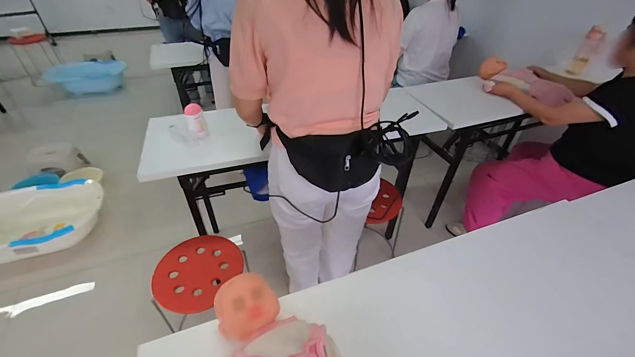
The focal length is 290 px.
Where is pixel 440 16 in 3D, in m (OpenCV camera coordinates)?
(0.712, -0.931, 1.692)

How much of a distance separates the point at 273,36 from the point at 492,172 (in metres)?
1.279

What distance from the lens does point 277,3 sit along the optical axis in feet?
1.931

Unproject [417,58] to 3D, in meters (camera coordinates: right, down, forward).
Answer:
(0.626, -0.752, 1.843)

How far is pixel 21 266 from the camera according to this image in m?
1.508

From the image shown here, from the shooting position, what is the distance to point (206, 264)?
1.059 metres

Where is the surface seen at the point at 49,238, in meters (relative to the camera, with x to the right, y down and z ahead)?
(-1.354, 0.303, 1.483)

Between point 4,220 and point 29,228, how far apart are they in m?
0.114

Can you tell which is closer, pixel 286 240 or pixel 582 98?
pixel 286 240

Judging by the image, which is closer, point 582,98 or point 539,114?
point 582,98

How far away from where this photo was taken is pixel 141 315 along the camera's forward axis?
1.826 m

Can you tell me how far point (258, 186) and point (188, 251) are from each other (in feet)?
1.150

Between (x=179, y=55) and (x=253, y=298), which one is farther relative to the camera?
(x=179, y=55)

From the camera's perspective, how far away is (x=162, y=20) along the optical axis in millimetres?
2204

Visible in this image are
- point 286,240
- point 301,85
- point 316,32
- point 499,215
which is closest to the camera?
point 316,32

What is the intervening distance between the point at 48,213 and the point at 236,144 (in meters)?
1.323

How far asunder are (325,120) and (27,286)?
1882mm

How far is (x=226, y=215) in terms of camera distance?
1.960 m

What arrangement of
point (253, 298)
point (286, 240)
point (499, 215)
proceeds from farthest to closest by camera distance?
point (499, 215)
point (286, 240)
point (253, 298)

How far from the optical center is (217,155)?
1.135 m

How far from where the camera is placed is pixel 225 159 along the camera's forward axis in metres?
1.143

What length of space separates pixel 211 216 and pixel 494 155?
2062 millimetres

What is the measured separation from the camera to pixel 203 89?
262.7cm
